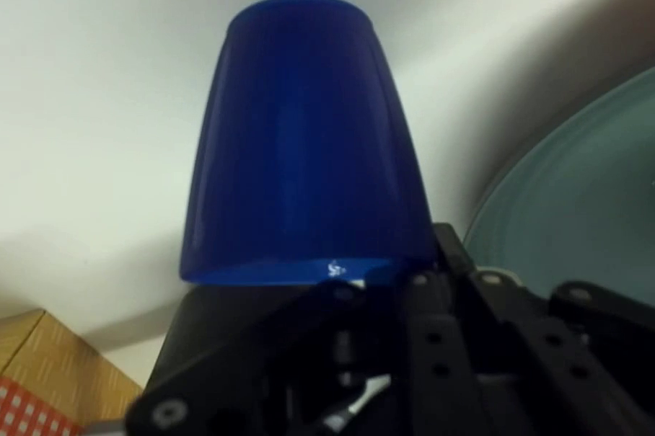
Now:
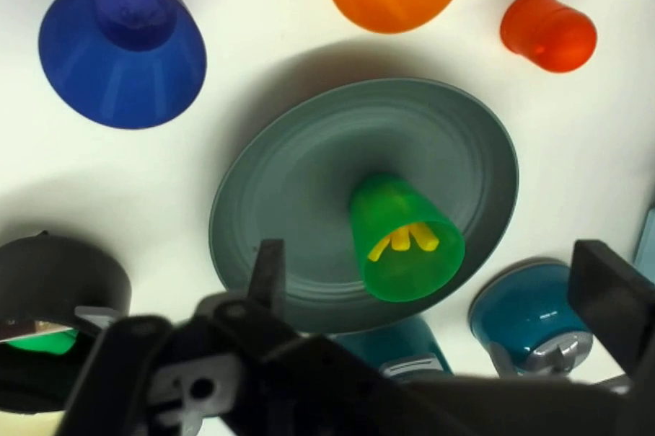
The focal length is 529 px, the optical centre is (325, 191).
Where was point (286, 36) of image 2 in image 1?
out of view
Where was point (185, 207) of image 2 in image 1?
hidden
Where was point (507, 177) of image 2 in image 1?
out of view
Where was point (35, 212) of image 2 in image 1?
hidden
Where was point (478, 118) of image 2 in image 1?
out of view
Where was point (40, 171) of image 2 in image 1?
hidden
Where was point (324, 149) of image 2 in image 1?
[653, 145]
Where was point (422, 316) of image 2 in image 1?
out of view
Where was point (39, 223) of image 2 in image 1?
hidden
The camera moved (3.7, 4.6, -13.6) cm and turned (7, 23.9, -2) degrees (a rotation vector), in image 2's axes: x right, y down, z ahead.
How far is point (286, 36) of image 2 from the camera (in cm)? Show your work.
Match in image 1: out of view, so can't triangulate
Estimated depth ≈ 35.2 cm
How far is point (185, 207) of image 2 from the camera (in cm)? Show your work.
Match in image 1: hidden, so can't triangulate
Estimated depth ≈ 41.4 cm
